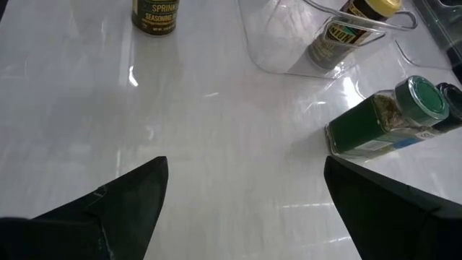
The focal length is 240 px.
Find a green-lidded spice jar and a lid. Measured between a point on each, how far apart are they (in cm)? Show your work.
Green-lidded spice jar: pixel (387, 123), depth ≈ 21.1 cm
Lid: pixel (421, 101), depth ≈ 19.2 cm
Offset across the image ≈ 2.3 cm
Depth offset = 21.1 - 19.2 = 1.9 cm
Total distance = √(offset across the image² + depth offset²) = √(2.3² + 1.9²) = 3.0 cm
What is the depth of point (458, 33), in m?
0.477
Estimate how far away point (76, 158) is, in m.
0.191
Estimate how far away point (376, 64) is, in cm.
39.1
